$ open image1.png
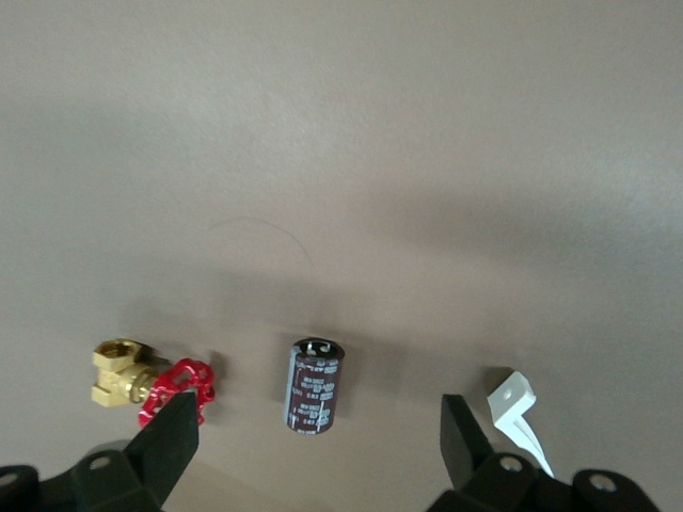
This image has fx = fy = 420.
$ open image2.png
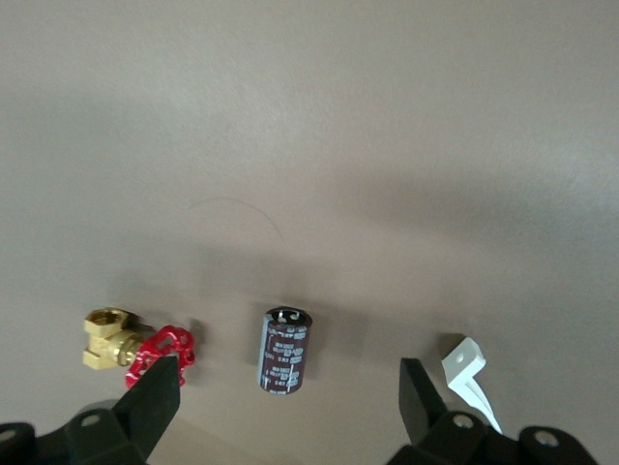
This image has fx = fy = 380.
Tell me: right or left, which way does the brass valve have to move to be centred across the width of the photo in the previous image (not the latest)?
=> Right
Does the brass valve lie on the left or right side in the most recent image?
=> Left
